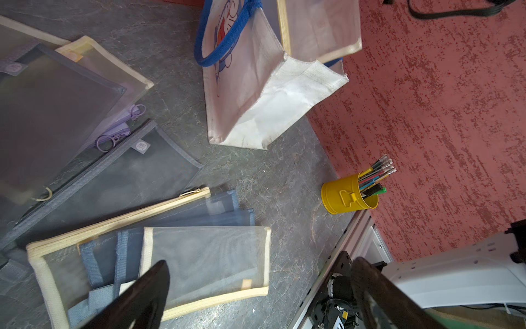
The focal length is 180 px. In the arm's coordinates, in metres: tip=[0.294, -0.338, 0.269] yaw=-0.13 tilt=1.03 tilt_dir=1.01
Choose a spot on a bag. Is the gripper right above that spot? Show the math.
Bag: pixel (263, 88)
Going straight down, the gripper lands at: (172, 257)
Offset right in the picture: about 0.052 m
Offset up in the picture: about 0.201 m
Picture right, in the arm's axes = (cos(yaw), sin(yaw)) = (cos(-0.13), sin(-0.13)) = (0.992, -0.130)
Picture up, in the arm's axes = (-sin(yaw), cos(yaw)) = (0.130, 0.992)
Move = offset right * picture right + offset up * picture up = 0.052 * (0.992, -0.130) + 0.201 * (0.130, 0.992) = (0.078, 0.193) m
Goal = tip + move = (0.294, -0.338) + (0.078, 0.193) = (0.372, -0.145) m
Length of the move = sqrt(0.078^2 + 0.193^2) = 0.208 m
Lined up (within 0.02 m)? 0.208 >= 0.02, so no
